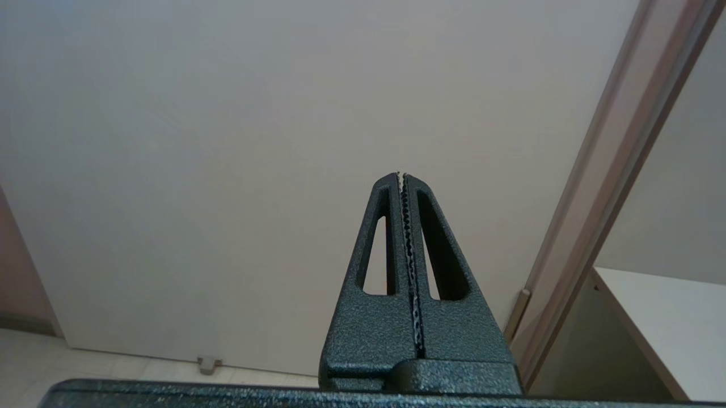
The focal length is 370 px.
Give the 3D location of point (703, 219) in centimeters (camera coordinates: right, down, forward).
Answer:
(46.6, 1.9, 49.7)

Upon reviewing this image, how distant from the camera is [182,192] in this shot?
591 mm

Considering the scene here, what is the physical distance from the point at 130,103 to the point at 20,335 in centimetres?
71.1

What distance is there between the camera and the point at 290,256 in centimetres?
63.2

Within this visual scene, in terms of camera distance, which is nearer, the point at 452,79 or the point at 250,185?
the point at 452,79

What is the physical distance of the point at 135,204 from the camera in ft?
2.010

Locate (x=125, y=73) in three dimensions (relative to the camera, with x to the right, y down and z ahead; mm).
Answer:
(-333, -185, 509)

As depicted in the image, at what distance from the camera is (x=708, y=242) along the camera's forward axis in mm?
513

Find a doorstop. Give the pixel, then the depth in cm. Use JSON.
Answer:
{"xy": [208, 363], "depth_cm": 77.1}

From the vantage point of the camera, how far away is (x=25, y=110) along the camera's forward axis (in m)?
0.551

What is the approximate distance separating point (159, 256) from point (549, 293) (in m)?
0.679

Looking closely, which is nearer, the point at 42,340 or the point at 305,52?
the point at 305,52

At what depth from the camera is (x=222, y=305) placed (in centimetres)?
70.4

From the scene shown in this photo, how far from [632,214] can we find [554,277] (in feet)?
0.482

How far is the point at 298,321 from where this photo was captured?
704 millimetres

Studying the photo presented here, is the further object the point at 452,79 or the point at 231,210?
the point at 231,210

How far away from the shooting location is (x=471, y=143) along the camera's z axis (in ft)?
1.668

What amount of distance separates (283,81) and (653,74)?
0.457 m
